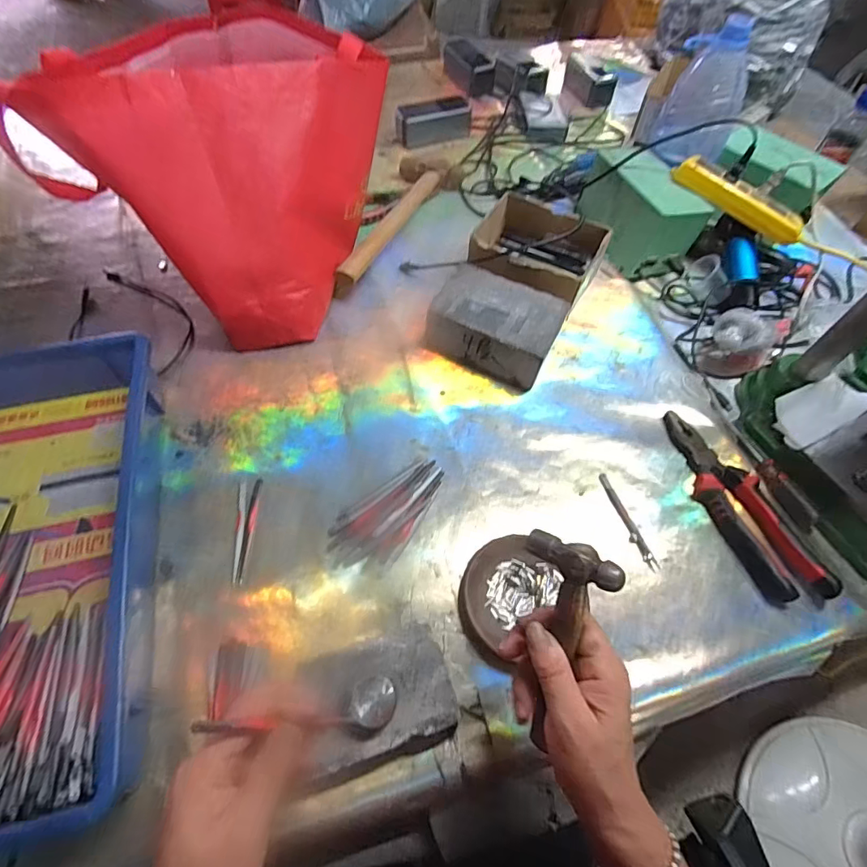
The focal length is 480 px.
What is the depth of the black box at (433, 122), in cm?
84.7
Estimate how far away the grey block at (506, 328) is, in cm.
58.5
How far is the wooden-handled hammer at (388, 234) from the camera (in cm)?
70.7
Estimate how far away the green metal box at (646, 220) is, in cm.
68.4
